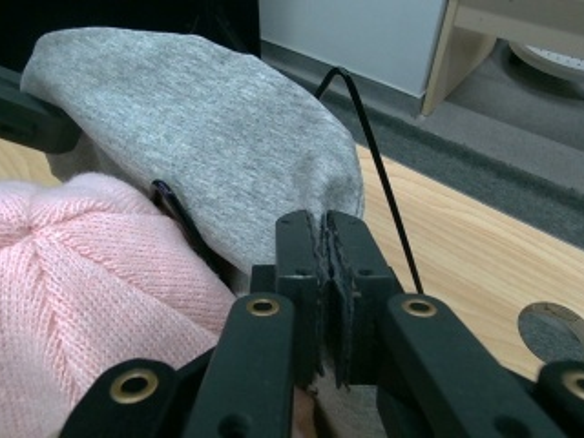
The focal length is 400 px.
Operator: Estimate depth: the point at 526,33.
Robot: 107.3 cm
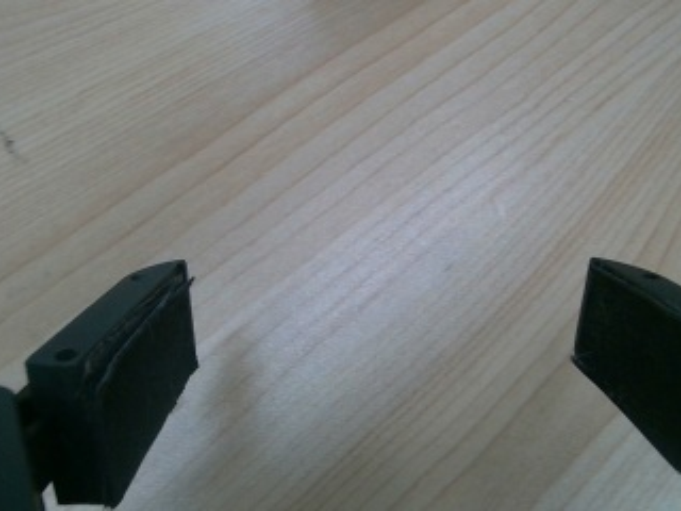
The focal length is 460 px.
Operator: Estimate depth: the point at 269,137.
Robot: 15.4 cm
